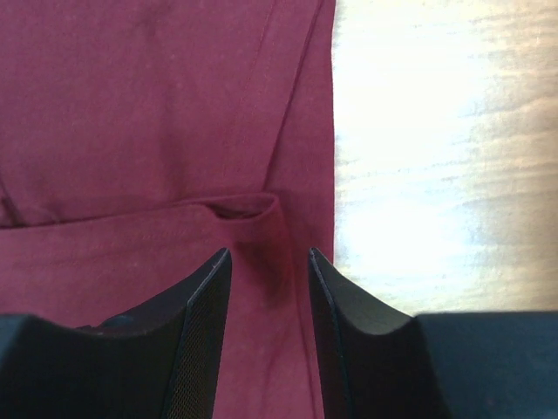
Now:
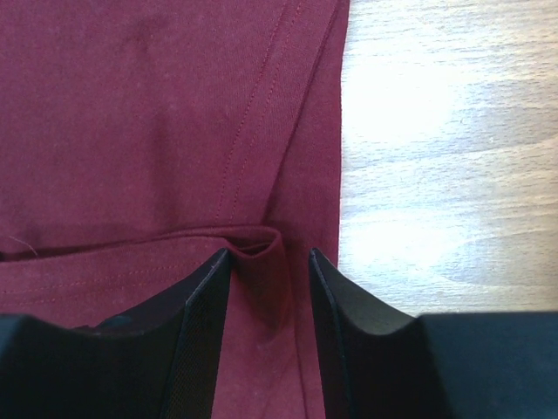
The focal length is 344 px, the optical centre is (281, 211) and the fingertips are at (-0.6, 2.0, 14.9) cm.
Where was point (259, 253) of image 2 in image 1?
[262, 217]
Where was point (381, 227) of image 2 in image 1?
[374, 193]
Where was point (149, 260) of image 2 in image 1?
[160, 226]
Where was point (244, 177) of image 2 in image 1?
[245, 148]
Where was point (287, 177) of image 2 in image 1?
[284, 146]
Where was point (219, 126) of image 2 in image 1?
[221, 101]
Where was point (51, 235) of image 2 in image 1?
[72, 206]
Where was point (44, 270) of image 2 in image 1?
[67, 235]
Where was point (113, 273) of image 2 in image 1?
[128, 238]
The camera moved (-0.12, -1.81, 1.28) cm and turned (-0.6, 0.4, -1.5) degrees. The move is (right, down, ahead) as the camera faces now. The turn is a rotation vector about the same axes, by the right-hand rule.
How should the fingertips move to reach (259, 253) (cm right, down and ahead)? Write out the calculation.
In image 1: (262, 217)
Lens distortion: small
With the camera's turn undone = (262, 217) rotated by (0.6, -0.4, 1.5) degrees = (259, 213)
Parallax in y = 213 − 253 = -40 px
Pixels from centre = 213 − 211 = 2 px
Depth = (focal length × move down − pixels from centre × move ahead) ÷ parallax = (344 × (-1.81) − 2 × 1.28) ÷ (-40) = (-622.64 − 2.56) ÷ (-40) = -625.2 ÷ (-40) = 15.6 cm
Right of the camera = (x − centre x) × depth ÷ focal length = (259 − 281) × 15.6 ÷ 344 = -1.0 cm
Down from the camera = (y − centre y) × depth ÷ focal length = (253 − 211) × 15.6 ÷ 344 = 1.9 cm
Offset = (right, down, depth) − fingertips = (-1.0, 1.9, 15.6) − (-0.6, 2.0, 14.9) = (-0.4, -0.1, 0.7) cm
Would the fingertips close on that exact spot? maybe
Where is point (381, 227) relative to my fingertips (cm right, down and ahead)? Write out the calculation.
In image 1: (374, 193)
Lens distortion: small
With the camera's turn undone = (374, 193) rotated by (0.6, -0.4, 1.5) degrees = (372, 192)
Parallax in y = 192 − 227 = -35 px
Pixels from centre = 192 − 211 = -19 px
Depth = (focal length × move down − pixels from centre × move ahead) ÷ parallax = (344 × (-1.81) − (-19) × 1.28) ÷ (-35) = (-622.64 − (-24.32)) ÷ (-35) = -598.32 ÷ (-35) = 17.1 cm
Right of the camera = (x − centre x) × depth ÷ focal length = (381 − 281) × 17.1 ÷ 344 = 5.0 cm
Down from the camera = (y − centre y) × depth ÷ focal length = (227 − 211) × 17.1 ÷ 344 = 0.8 cm
Offset = (right, down, depth) − fingertips = (5.0, 0.8, 17.1) − (-0.6, 2.0, 14.9) = (5.6, -1.2, 2.2) cm
Would the fingertips close on that exact spot? no
